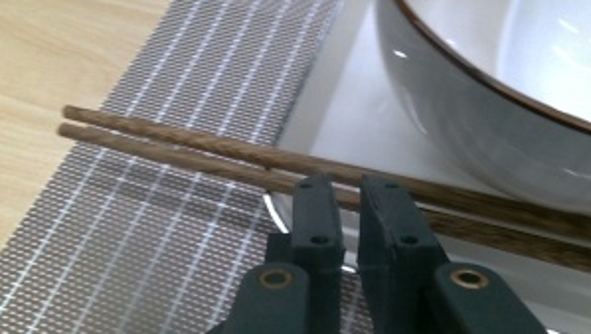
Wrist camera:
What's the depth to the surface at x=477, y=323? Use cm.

5.9 cm

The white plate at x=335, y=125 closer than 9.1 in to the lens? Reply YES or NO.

YES

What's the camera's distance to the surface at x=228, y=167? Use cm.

14.9 cm

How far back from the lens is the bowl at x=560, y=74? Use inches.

5.0 in

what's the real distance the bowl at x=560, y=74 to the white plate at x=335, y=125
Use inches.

2.9 in

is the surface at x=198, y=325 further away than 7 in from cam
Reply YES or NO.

NO

